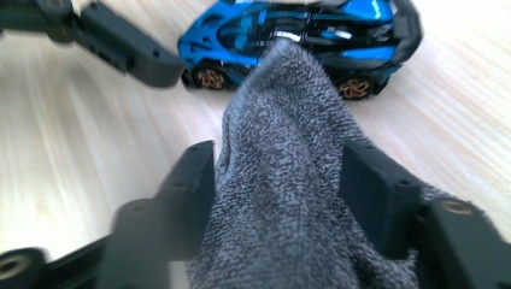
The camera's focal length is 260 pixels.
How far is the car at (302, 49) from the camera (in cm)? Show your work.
True size ≈ 13.8 cm
Edge pixels: (178, 49), (415, 49)
Size in pixels = 415 - 178 = 237 px
Distance from the camera = focal length · true size / size in pixels = 260 · 13.8 / 237 = 15.1 cm
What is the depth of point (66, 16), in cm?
9.6
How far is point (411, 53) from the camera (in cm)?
13.4
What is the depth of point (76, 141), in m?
0.17
